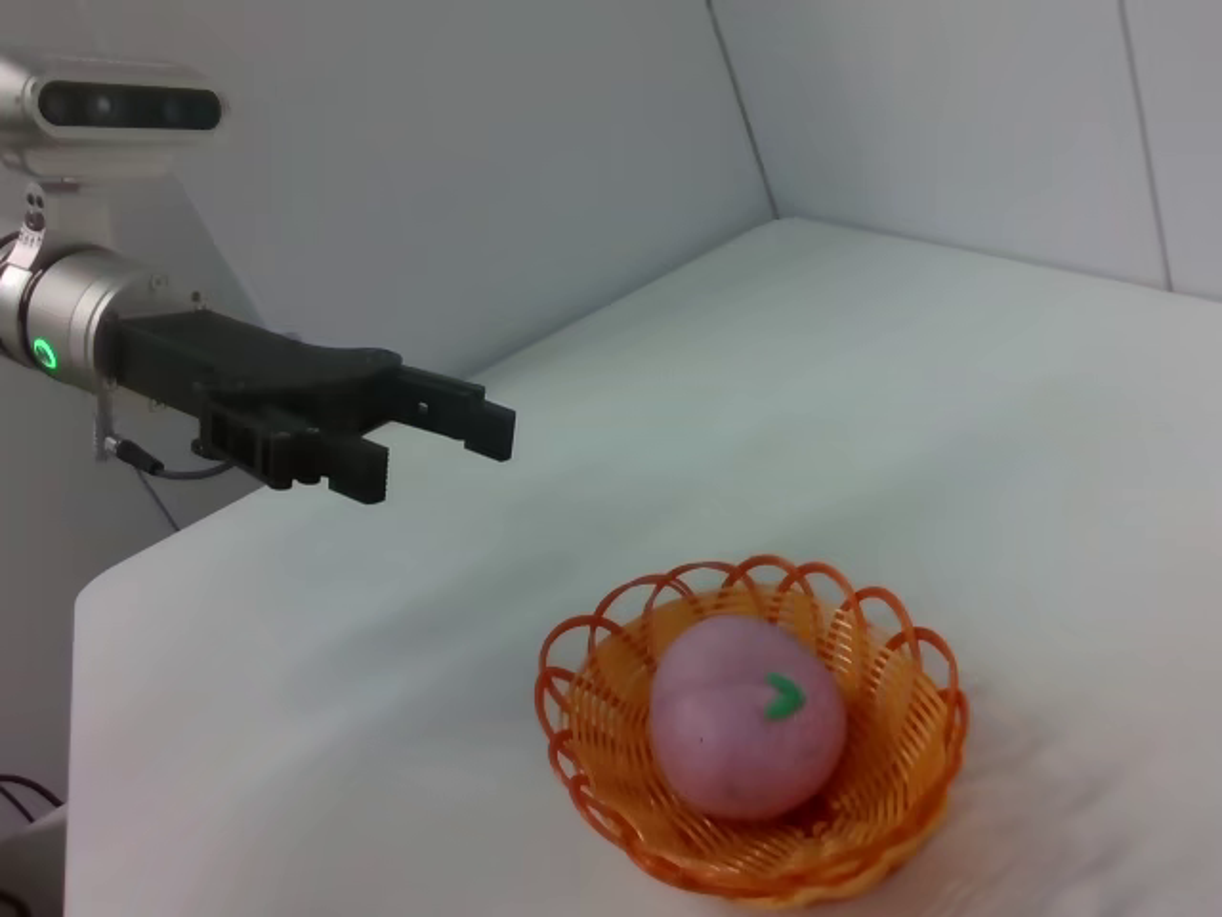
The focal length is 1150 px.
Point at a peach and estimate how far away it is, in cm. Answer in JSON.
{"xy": [745, 719], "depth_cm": 37.4}
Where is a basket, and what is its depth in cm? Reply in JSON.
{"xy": [890, 747], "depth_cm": 38.6}
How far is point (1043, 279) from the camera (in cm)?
65.9
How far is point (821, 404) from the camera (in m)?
0.631
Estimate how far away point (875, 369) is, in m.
0.643
